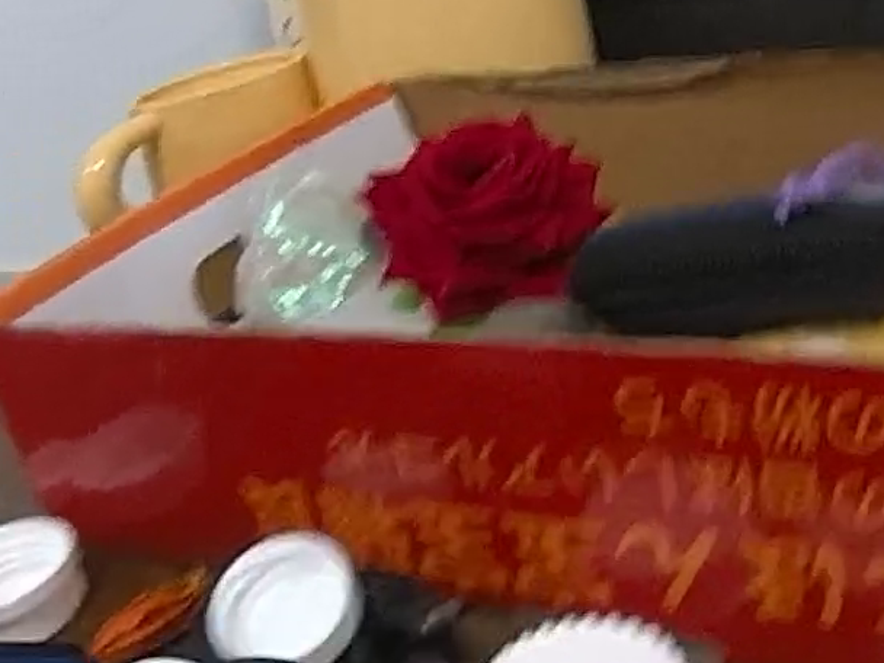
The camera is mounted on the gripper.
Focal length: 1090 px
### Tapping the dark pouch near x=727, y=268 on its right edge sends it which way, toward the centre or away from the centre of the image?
Toward the centre

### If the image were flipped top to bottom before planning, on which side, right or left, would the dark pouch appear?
Right

